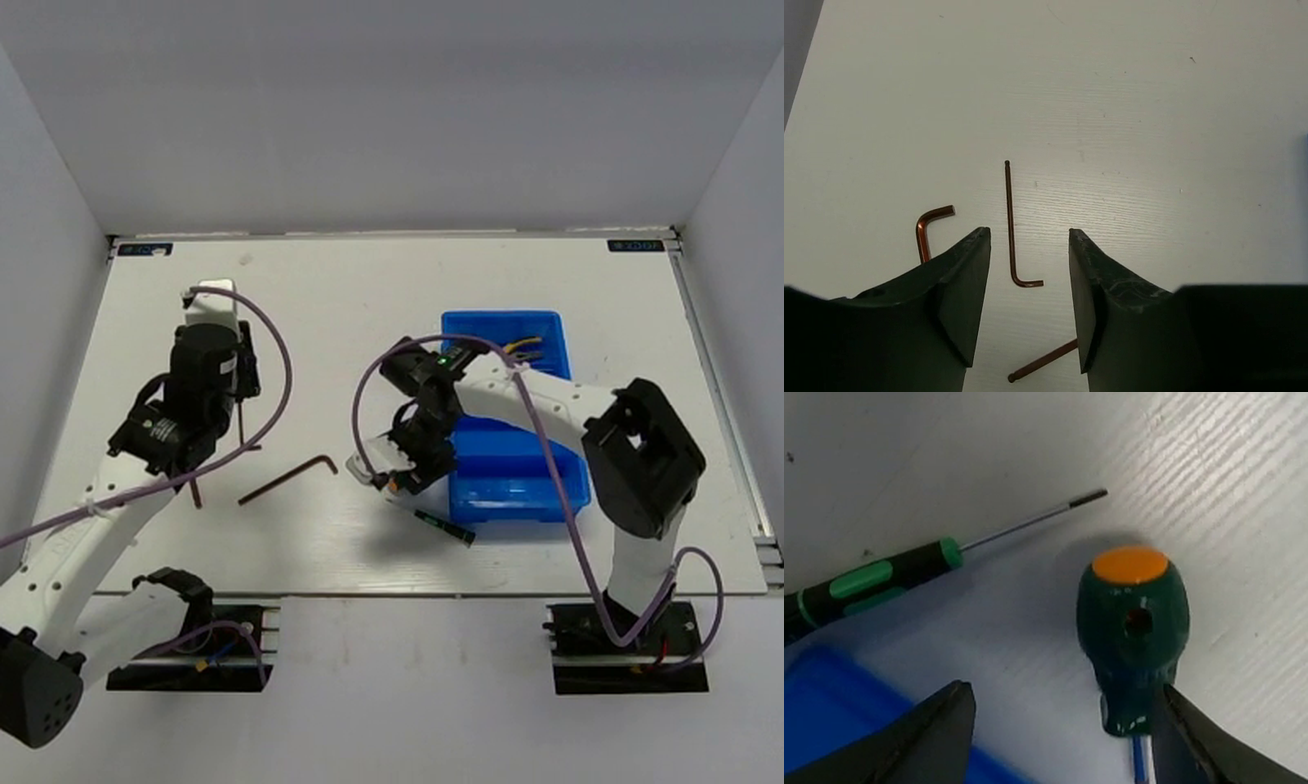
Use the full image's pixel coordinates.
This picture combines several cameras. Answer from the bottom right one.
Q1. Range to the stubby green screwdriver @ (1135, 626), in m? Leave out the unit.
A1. 0.157

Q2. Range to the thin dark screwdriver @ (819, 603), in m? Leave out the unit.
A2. 0.177

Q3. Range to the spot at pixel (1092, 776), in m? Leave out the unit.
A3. 0.209

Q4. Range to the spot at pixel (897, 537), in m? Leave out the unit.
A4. 0.181

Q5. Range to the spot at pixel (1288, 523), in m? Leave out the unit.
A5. 0.174

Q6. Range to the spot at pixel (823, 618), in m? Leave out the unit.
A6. 0.179

